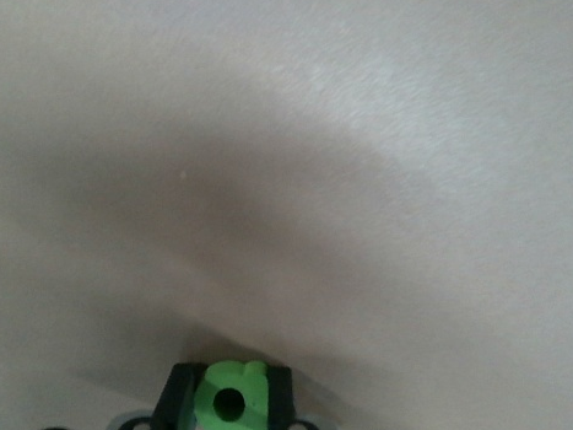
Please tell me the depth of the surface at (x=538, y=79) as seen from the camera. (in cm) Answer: about 14.4 cm
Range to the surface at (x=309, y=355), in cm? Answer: about 15.7 cm
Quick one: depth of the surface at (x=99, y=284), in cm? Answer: about 15.2 cm
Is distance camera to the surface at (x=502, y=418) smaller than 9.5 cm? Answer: nope
